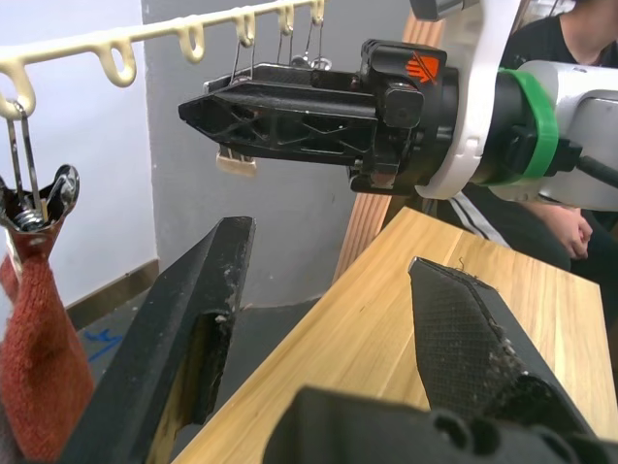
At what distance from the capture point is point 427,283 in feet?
0.314

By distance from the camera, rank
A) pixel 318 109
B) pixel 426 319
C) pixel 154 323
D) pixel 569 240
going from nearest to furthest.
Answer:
pixel 154 323
pixel 426 319
pixel 318 109
pixel 569 240

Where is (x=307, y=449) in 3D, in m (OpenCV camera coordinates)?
(0.000, 0.024, 0.041)

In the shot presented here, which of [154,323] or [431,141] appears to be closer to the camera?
[154,323]

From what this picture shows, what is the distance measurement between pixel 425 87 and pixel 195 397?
12.2cm

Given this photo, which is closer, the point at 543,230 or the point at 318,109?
the point at 318,109

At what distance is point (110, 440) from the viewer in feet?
0.156

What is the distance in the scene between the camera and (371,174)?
14.9 cm

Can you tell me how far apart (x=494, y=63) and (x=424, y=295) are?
0.094 meters

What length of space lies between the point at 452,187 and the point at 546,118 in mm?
41

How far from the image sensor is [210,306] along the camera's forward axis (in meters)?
0.065

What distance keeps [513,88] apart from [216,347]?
0.146m

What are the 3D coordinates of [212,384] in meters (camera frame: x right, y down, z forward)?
(-0.017, 0.027, 0.068)

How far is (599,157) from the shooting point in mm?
147

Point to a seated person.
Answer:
(570, 57)

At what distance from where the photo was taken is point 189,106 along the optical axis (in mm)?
132

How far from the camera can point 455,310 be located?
3.19 inches

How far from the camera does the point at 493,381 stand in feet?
0.218
